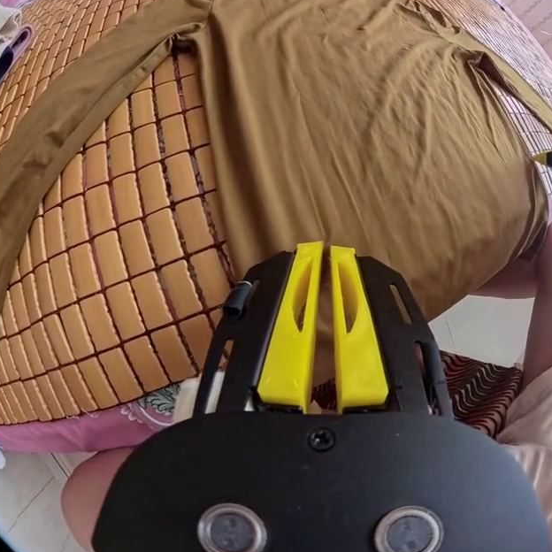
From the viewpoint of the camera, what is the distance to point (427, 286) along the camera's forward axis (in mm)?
206

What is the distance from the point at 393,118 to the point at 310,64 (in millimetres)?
108

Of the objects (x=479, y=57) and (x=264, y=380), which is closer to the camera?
(x=264, y=380)

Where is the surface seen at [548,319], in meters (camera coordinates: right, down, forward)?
(0.386, 0.083, 0.217)

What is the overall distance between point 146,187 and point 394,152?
0.23 m

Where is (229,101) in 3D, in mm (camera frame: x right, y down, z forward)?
(-49, -153, 190)

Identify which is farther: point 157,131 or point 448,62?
point 448,62

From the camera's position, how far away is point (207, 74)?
0.18m

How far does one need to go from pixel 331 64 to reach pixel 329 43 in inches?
1.60

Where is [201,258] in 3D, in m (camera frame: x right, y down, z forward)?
(-0.056, -0.012, 0.186)

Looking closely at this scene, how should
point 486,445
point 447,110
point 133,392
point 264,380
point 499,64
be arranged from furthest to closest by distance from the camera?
point 499,64
point 447,110
point 133,392
point 264,380
point 486,445

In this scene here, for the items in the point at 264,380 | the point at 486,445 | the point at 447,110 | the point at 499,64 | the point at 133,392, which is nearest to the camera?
the point at 486,445

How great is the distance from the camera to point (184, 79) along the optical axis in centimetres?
18.9

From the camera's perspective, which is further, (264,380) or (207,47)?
(207,47)

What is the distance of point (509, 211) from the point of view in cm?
21.6

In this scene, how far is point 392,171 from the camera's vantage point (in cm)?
20.1

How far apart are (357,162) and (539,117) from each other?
53.7 cm

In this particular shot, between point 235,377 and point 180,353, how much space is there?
130 millimetres

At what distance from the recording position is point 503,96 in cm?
24.6

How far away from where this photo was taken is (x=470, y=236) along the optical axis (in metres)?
0.21

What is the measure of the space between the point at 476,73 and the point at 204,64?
0.43 m

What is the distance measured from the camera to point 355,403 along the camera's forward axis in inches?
2.45

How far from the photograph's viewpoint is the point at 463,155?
0.702 ft
